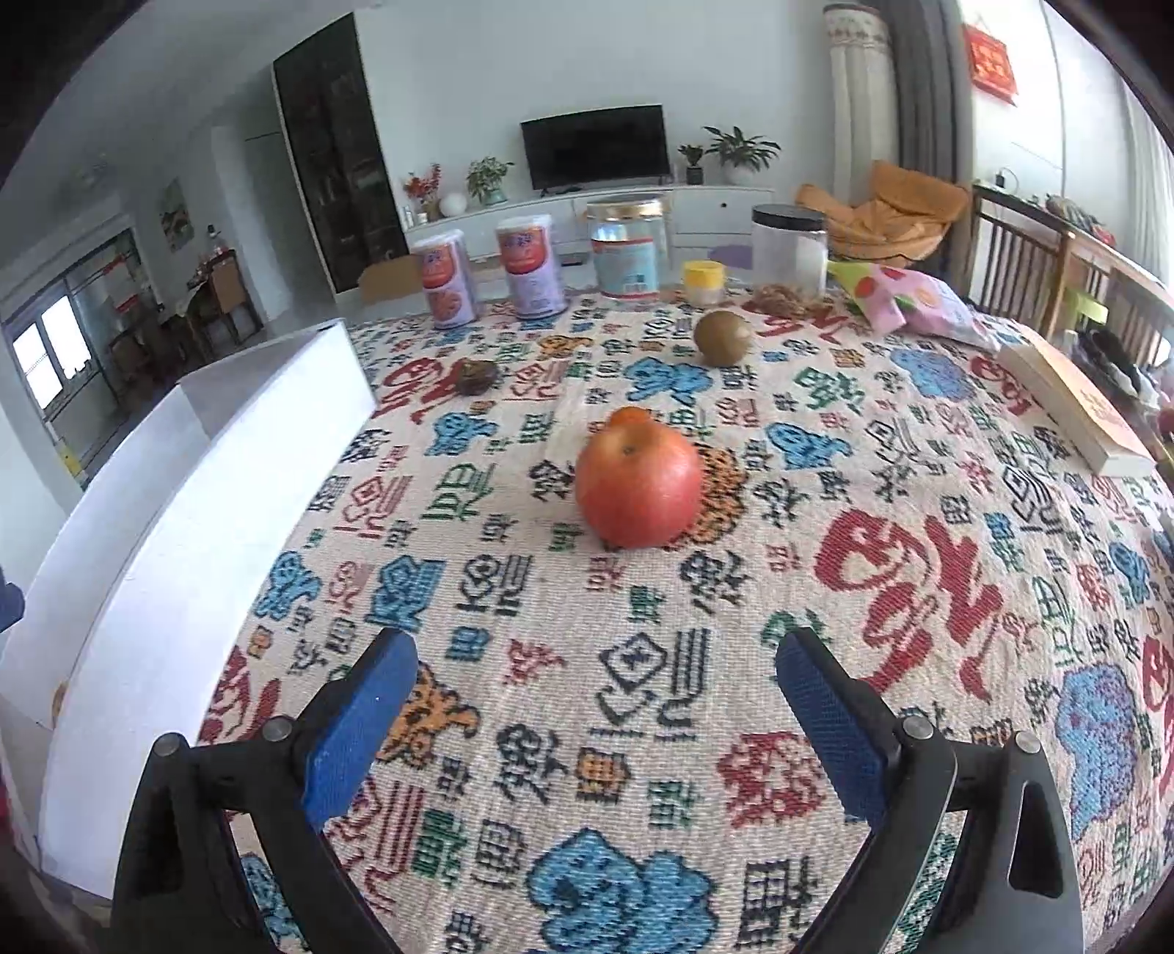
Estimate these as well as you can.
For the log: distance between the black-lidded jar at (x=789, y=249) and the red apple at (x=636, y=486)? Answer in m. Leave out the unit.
0.364
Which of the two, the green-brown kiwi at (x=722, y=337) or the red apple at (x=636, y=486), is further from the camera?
green-brown kiwi
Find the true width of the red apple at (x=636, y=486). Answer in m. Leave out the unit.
0.069
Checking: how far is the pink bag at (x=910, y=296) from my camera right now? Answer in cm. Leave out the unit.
35.7
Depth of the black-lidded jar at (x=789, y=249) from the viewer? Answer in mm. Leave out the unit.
386
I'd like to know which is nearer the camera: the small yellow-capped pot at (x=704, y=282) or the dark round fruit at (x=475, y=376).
dark round fruit
